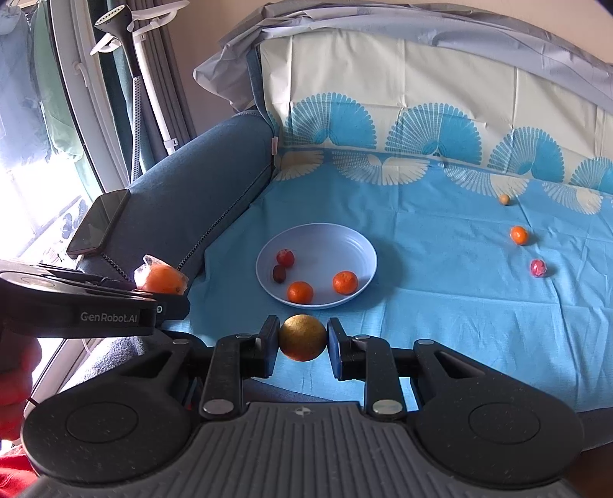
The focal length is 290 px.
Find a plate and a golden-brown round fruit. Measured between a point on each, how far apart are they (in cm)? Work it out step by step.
Plate: pixel (324, 249), depth ≈ 51.2 cm
Golden-brown round fruit: pixel (303, 336), depth ≈ 12.5 cm
Offset in the image plane ≈ 6.1 cm
Depth offset = 51.2 − 12.5 = 38.7 cm
Total distance = √(offset in the image plane² + depth offset²) = √(6.1² + 38.7²) = 39.2 cm
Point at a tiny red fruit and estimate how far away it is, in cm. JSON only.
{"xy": [279, 275], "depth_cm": 46.2}
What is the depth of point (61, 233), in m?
1.70
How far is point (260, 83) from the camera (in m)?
0.73
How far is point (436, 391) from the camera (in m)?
0.06
